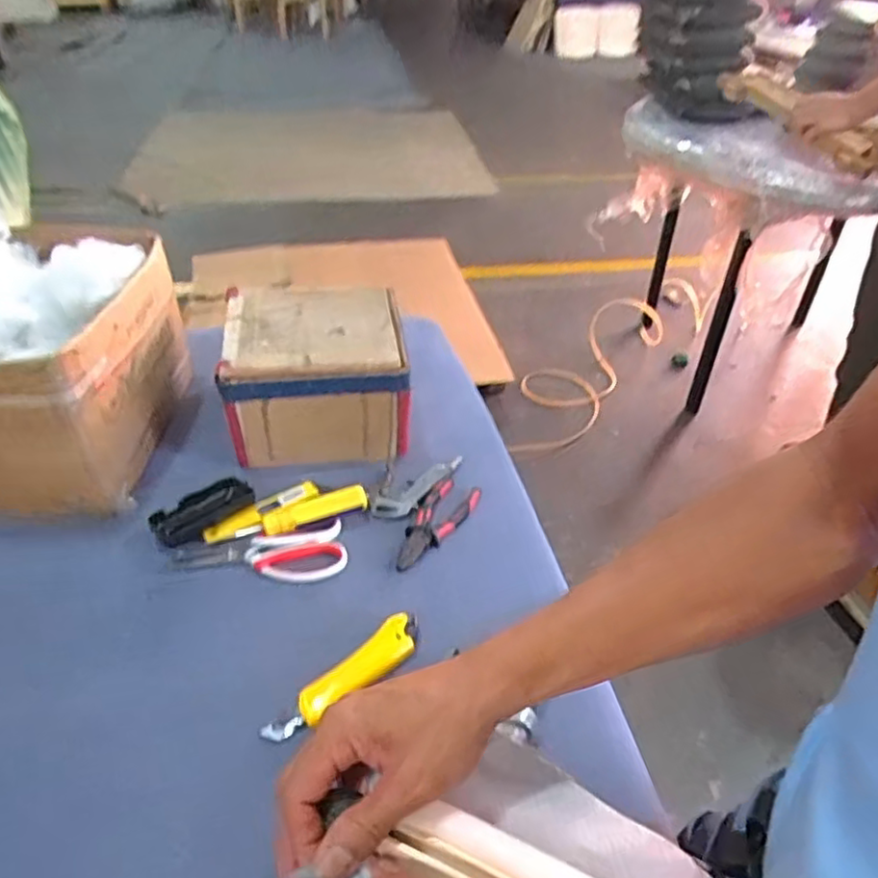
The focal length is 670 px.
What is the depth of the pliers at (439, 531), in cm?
74.8
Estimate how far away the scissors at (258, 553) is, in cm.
70.2
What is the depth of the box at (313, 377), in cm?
84.9
